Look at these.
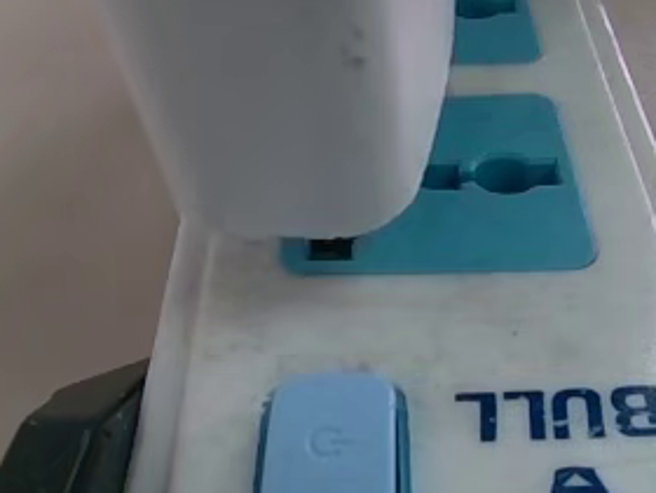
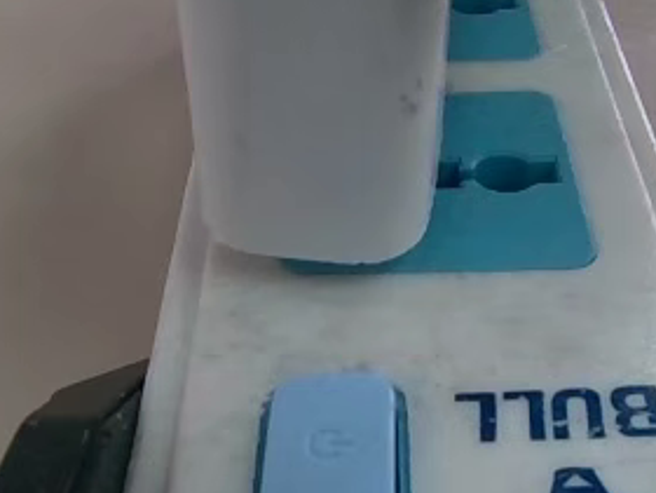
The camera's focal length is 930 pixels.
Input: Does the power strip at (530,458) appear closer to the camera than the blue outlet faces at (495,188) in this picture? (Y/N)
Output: Y
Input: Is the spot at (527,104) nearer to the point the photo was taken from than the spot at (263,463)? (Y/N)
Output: N
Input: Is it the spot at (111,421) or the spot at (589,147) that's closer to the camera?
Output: the spot at (111,421)
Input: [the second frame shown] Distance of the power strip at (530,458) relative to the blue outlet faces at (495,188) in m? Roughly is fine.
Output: 0.04m
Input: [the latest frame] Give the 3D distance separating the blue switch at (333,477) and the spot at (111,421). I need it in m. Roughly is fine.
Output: 0.02m
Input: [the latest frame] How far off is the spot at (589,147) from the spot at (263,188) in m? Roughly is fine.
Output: 0.04m
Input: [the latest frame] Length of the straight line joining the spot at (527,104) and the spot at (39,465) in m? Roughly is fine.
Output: 0.07m
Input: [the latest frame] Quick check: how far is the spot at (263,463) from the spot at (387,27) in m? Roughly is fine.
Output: 0.04m
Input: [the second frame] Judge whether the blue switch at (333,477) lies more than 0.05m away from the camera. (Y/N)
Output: Y
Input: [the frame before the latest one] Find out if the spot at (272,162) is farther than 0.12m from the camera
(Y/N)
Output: N
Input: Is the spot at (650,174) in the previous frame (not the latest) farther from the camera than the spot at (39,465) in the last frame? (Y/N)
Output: Y
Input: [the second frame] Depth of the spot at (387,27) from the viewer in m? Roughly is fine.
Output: 0.07m
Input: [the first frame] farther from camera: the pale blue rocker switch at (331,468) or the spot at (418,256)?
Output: the spot at (418,256)
